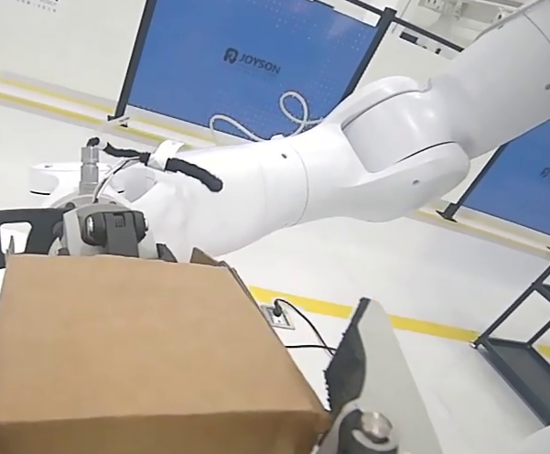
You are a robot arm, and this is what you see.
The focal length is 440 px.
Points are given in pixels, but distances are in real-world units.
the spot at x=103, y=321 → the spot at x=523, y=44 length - 407 millimetres.
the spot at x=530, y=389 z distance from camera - 2138 millimetres.
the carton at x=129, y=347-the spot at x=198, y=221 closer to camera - The carton at x=129, y=347.
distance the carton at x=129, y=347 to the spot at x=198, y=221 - 217 millimetres.
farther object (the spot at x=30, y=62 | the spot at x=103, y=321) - The spot at x=30, y=62.
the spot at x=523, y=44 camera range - 403 millimetres.
